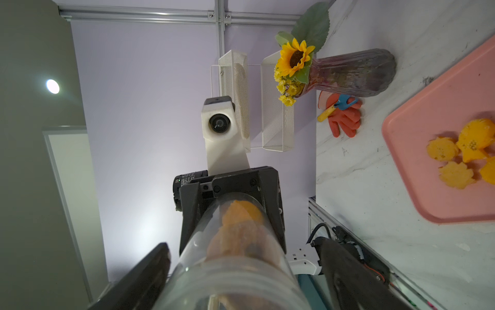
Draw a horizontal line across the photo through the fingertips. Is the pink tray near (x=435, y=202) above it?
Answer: Yes.
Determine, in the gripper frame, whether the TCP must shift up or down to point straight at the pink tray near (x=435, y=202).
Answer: In the gripper's frame, the vertical direction toward the pink tray near (x=435, y=202) is down.
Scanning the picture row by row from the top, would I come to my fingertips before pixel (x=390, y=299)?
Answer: Yes.
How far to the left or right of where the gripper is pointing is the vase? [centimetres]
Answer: The sideways correction needed to align the end effector with the vase is 25.8cm to the right.
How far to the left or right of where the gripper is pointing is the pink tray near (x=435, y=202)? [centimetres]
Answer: The sideways correction needed to align the end effector with the pink tray is 36.2cm to the right.
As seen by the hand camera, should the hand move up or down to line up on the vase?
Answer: Going by the hand-eye camera, the hand must shift toward the vase up.
